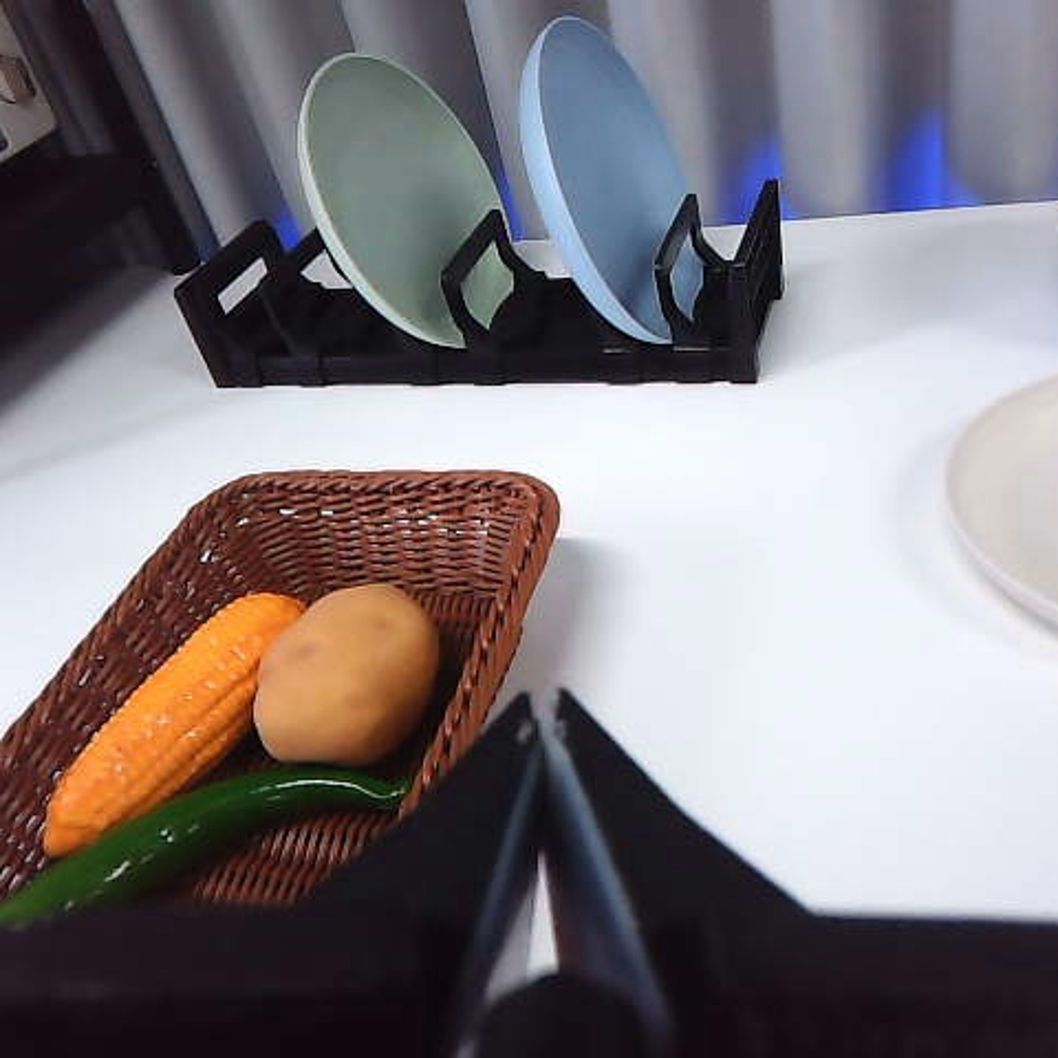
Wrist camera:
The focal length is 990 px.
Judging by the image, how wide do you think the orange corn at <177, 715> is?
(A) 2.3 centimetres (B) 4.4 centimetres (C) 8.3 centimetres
(B)

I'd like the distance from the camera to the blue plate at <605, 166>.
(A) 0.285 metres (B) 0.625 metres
(B)

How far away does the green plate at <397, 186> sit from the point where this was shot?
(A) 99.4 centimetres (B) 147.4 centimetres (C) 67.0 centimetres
(C)

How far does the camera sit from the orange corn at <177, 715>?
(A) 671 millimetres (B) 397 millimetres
(B)

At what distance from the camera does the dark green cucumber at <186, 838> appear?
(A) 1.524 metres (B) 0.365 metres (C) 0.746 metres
(B)

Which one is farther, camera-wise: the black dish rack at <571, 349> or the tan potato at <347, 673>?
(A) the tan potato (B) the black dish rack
(B)

